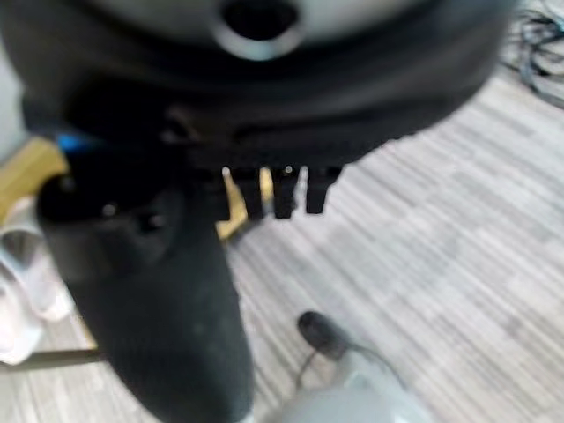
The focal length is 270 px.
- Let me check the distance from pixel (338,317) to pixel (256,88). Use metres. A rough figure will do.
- around 0.55 m
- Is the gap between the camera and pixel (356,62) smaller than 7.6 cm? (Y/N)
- Y
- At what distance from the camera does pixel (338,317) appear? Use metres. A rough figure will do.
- around 0.54 m
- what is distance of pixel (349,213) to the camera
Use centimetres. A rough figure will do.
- around 60 cm
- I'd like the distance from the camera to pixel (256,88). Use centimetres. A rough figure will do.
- around 5 cm
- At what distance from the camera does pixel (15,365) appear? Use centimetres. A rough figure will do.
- around 38 cm
